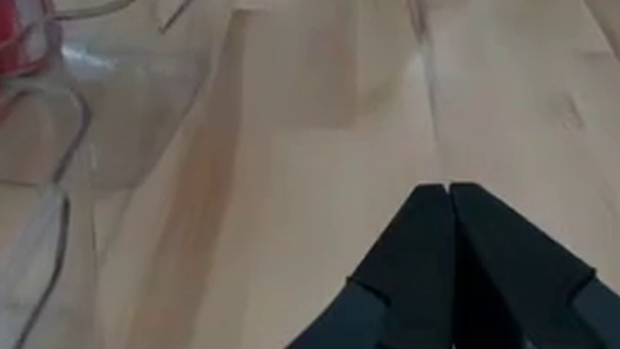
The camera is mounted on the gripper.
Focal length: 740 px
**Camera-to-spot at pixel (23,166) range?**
About 40.8 cm

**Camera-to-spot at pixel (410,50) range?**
About 50.9 cm

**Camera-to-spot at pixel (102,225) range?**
About 37.0 cm

